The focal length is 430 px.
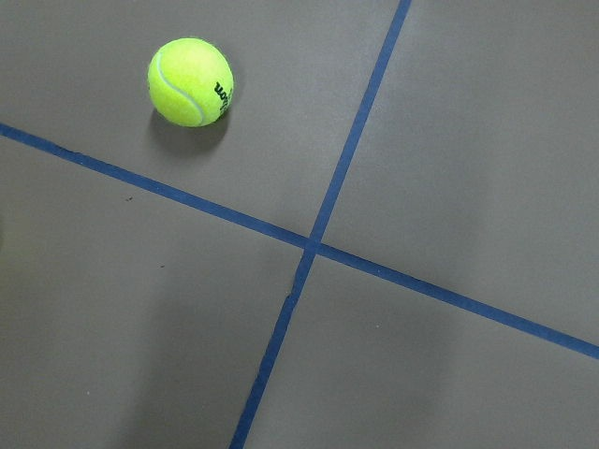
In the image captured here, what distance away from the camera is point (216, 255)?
1.172 feet

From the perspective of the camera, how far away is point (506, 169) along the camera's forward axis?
1.227 ft

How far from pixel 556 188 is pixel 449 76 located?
0.135 meters

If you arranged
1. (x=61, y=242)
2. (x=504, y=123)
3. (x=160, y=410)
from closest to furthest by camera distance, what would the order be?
(x=160, y=410), (x=61, y=242), (x=504, y=123)

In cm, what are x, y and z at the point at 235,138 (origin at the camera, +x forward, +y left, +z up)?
(37.4, 5.6, 7.3)

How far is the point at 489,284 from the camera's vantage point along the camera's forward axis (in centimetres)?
35.7

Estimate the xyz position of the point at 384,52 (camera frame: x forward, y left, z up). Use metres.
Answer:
(0.390, -0.075, 0.154)

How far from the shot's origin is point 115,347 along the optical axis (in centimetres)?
34.4

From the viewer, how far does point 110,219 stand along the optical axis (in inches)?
14.23

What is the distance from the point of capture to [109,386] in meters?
0.338

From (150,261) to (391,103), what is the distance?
0.248m

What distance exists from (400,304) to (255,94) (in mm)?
219

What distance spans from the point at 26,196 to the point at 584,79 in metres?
0.500

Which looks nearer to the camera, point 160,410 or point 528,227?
point 160,410

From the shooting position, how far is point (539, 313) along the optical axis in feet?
1.160

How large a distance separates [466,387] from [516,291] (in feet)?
0.290

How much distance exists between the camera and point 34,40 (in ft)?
1.276

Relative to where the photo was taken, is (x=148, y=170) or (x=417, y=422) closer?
(x=417, y=422)

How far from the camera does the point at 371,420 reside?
337 millimetres

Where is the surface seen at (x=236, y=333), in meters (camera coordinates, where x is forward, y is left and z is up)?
(0.347, 0.052, -0.089)

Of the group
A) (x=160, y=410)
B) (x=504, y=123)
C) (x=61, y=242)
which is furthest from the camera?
(x=504, y=123)

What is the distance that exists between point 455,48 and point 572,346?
275mm

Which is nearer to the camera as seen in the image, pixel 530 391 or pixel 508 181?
pixel 530 391
